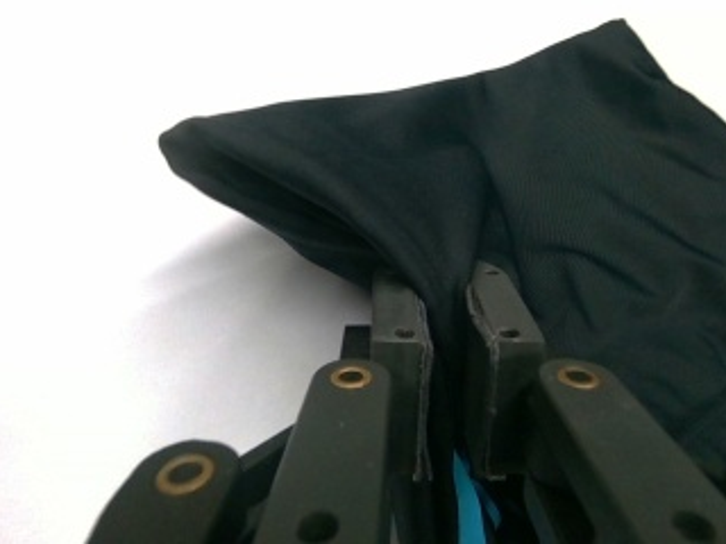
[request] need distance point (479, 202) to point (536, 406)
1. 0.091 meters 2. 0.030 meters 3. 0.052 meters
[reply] 1
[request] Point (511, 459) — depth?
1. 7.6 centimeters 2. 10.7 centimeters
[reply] 1
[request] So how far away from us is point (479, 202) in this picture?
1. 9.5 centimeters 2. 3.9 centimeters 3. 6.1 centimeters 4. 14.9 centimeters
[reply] 4
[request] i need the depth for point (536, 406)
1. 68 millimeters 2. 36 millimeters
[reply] 1
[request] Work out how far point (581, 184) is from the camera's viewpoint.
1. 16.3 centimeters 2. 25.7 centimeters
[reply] 1
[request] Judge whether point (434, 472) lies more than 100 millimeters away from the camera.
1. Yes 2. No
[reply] 2
